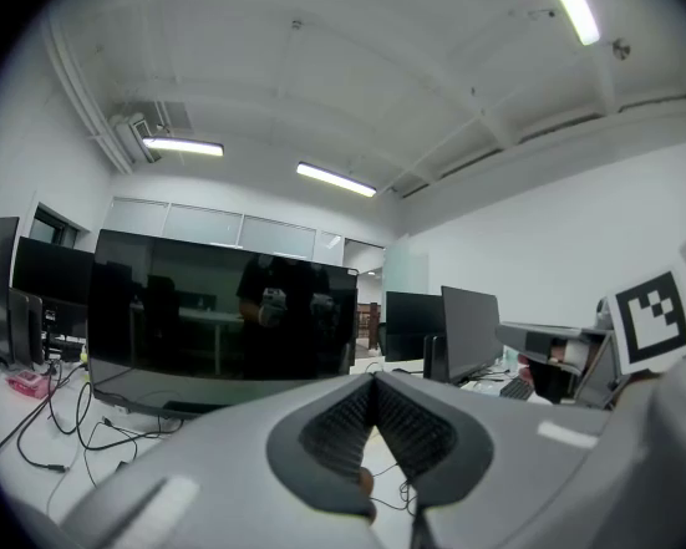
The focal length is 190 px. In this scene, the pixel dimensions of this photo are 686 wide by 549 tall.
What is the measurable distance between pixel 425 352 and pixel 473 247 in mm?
2065

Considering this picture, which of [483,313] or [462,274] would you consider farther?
[462,274]

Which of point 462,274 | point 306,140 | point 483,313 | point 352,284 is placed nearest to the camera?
point 352,284

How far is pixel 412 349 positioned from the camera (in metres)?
0.895

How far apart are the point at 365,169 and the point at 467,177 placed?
1.765 meters

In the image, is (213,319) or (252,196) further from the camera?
(252,196)

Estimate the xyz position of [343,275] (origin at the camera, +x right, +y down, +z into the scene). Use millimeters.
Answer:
(0, 3, 445)

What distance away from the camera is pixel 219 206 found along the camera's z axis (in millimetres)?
2530

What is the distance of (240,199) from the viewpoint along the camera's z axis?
8.706 feet

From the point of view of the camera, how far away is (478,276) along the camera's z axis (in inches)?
78.79

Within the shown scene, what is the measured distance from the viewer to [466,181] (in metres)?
2.375

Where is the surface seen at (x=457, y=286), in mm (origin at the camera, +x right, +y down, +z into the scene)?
(1568, 163, 2280)

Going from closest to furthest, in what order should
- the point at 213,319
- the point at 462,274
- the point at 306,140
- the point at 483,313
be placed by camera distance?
1. the point at 213,319
2. the point at 483,313
3. the point at 462,274
4. the point at 306,140

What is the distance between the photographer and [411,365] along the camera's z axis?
3.421 feet

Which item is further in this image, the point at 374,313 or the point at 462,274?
the point at 374,313

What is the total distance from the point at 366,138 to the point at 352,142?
20.4 cm

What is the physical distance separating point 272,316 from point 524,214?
2.588 m

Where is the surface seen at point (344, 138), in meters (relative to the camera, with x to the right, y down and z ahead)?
(-0.027, -1.932, 2.362)

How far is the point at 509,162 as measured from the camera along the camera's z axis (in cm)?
172.0

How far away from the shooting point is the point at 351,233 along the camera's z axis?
3312mm

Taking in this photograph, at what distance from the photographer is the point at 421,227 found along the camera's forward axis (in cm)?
317.0

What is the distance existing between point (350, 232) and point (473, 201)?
206.1 cm

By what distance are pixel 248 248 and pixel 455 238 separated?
119.25 inches
